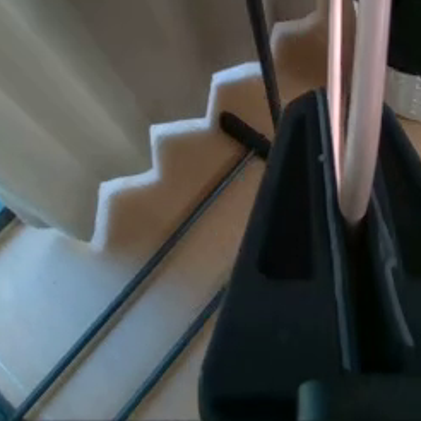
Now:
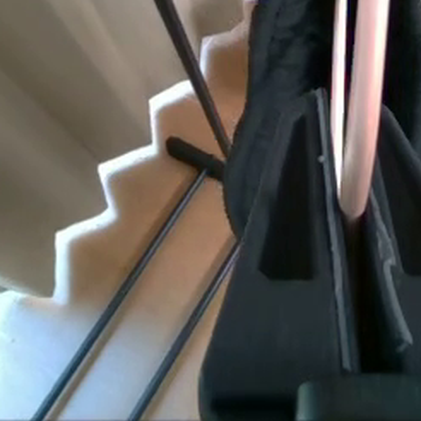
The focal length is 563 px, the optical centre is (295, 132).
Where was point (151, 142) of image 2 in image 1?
[205, 114]
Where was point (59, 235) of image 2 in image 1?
[103, 186]
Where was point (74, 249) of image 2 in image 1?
[115, 201]
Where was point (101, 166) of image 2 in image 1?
[153, 128]
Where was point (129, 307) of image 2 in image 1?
[164, 268]
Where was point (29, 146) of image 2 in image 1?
[98, 102]
